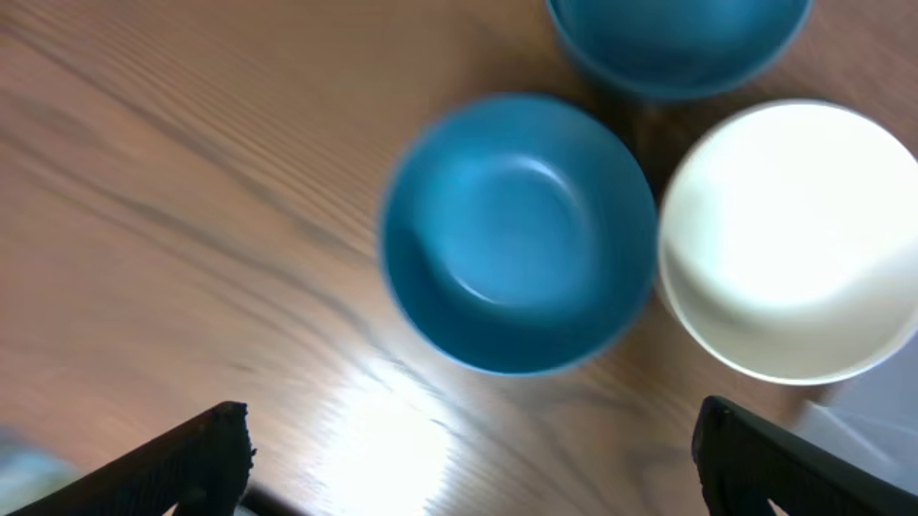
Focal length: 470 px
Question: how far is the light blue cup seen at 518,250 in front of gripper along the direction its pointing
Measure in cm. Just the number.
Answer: 23.0

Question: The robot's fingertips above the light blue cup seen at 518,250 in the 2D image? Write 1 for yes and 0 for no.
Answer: 0

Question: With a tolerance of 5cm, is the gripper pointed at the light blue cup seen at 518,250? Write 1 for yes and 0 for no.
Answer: 0

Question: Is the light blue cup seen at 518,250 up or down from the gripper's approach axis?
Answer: down

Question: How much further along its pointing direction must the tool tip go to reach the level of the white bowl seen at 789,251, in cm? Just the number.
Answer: 23.4

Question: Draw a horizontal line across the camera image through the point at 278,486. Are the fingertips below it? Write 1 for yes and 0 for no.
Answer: 0

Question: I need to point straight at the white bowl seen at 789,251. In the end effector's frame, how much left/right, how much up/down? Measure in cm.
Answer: 23.7 right / 7.1 down

